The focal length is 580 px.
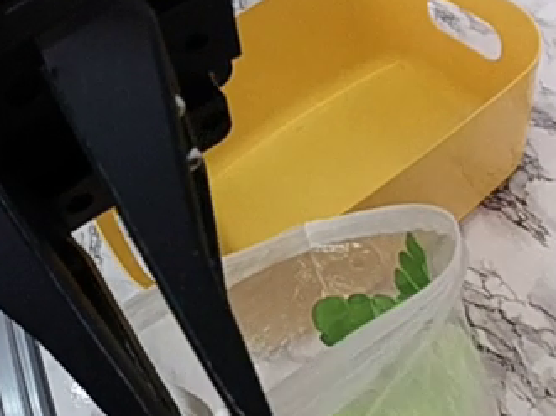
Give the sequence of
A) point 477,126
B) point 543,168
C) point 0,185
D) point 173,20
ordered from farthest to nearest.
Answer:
point 543,168 > point 477,126 > point 173,20 > point 0,185

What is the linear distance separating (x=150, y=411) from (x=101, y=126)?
0.047 metres

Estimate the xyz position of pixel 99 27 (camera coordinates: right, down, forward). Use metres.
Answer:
(-0.029, -0.031, 0.091)

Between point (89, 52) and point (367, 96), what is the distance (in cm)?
43.9

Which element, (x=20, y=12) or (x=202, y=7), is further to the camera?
(x=202, y=7)

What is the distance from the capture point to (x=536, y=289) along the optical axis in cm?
36.6

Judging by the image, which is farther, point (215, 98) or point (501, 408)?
point (501, 408)

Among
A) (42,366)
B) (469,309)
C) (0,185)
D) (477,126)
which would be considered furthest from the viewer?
(42,366)

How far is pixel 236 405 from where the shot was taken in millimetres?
90

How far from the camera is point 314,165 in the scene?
481mm

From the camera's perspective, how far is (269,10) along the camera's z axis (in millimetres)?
450

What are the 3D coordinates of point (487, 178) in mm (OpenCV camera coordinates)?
(145, -22, 384)

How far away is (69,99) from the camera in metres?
0.089

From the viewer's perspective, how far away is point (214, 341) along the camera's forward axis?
91 mm

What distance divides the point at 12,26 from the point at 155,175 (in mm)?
38

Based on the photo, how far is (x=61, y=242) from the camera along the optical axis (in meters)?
0.120

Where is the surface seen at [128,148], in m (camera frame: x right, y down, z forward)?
(-0.024, -0.010, 0.090)

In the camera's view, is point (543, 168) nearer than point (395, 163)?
Yes

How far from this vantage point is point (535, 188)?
0.410m

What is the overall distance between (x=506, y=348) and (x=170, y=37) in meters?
0.309

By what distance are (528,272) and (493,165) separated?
3.01 inches

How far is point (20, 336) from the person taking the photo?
47.7cm

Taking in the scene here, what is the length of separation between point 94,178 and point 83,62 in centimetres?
4.9
